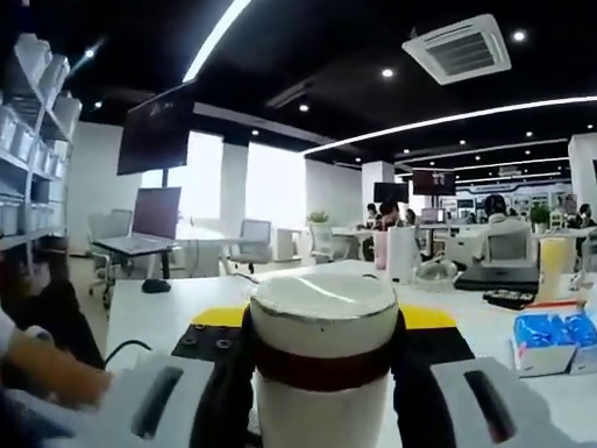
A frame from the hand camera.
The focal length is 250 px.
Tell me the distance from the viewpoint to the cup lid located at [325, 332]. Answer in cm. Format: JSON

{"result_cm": 8.0}

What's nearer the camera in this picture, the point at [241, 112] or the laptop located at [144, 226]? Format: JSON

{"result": "laptop located at [144, 226]"}

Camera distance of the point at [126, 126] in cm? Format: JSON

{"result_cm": 101.4}

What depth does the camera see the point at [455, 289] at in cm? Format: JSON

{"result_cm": 67.6}

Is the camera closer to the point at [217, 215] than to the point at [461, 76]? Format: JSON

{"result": false}

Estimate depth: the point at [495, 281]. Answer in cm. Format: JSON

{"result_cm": 57.9}

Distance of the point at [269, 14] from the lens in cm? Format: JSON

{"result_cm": 180.3}

